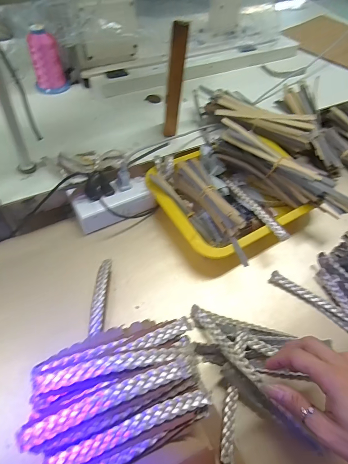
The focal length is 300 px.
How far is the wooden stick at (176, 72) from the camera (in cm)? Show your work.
Edges: (182, 20), (167, 137)
Real size ≈ 18.7 cm
Apparent size = √((182 − 167)² + (137 − 20)²) = 118 px
Distance from the camera = focal length × real size / apparent size = 300 × 18.7 / 118 = 47.5 cm
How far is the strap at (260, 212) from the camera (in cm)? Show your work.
Edges: (223, 178), (286, 238)
Real size ≈ 13.9 cm
Apparent size = √((286 − 223)² + (238 − 178)²) = 87 px
Distance from the camera = focal length × real size / apparent size = 300 × 13.9 / 87 = 47.9 cm
